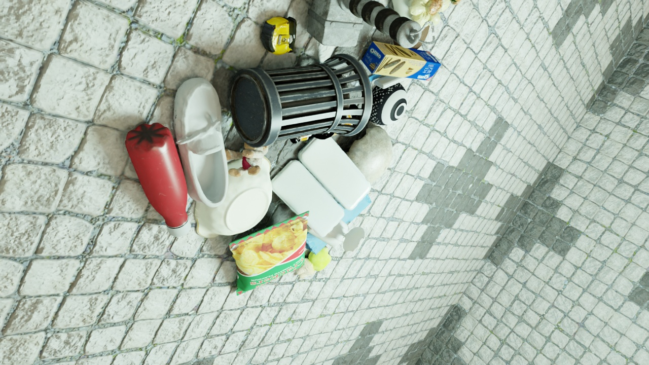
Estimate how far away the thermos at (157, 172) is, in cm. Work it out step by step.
Edges: (142, 123), (183, 235)
Actual size across the line of sight ≈ 21.0 cm
Size in pixels = √((183 - 142)² + (235 - 123)²) = 119 px
Focal length ≈ 470 px
Depth = focal length · actual size / size in pixels = 470 · 21.0 / 119 = 82.9 cm
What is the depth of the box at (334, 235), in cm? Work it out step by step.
Edges: (309, 228), (360, 244)
Actual size across the line of sight ≈ 13.5 cm
Size in pixels = √((360 - 309)² + (244 - 228)²) = 53 px
Depth = focal length · actual size / size in pixels = 470 · 13.5 / 53 = 119.7 cm
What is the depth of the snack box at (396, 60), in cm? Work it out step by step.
Edges: (363, 55), (438, 69)
Actual size across the line of sight ≈ 17.9 cm
Size in pixels = √((438 - 363)² + (69 - 55)²) = 76 px
Depth = focal length · actual size / size in pixels = 470 · 17.9 / 76 = 110.7 cm
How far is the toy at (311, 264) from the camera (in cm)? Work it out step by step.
Edges: (295, 274), (329, 250)
Actual size across the line of sight ≈ 11.8 cm
Size in pixels = √((329 - 295)² + (274 - 250)²) = 42 px
Depth = focal length · actual size / size in pixels = 470 · 11.8 / 42 = 132.0 cm
